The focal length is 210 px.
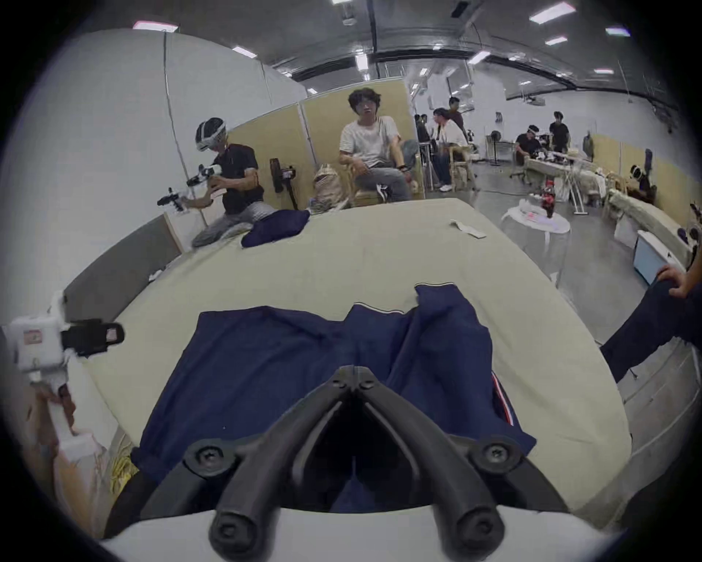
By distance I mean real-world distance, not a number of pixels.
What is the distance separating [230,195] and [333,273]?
1.274 m

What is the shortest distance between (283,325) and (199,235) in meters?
1.473

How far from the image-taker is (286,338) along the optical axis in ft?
1.172

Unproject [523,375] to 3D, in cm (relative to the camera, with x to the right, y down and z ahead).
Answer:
(24.6, 13.4, 20.9)

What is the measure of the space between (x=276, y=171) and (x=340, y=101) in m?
0.880

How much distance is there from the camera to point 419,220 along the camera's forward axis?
0.733m

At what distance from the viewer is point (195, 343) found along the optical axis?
40.4 cm

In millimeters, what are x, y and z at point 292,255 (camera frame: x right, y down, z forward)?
(-201, -89, 692)

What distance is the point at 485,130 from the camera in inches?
186.10

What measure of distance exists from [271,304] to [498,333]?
1.573 feet

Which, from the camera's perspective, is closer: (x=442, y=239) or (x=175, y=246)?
(x=442, y=239)

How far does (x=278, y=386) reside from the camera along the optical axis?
0.281 meters

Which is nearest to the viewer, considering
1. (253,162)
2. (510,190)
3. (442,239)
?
(442,239)

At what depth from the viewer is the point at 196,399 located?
26.7cm

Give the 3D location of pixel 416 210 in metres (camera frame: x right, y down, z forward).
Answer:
(0.281, -0.304, 0.833)

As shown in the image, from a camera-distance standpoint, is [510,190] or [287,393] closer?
[287,393]

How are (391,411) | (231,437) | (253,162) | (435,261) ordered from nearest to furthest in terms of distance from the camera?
(391,411) → (231,437) → (435,261) → (253,162)

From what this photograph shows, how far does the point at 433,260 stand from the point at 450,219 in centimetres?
31.6

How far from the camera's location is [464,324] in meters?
0.273

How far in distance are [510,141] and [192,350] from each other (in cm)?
872.4

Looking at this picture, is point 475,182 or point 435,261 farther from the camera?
point 475,182

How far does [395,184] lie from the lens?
1.225 metres

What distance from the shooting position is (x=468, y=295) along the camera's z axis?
1.206 feet
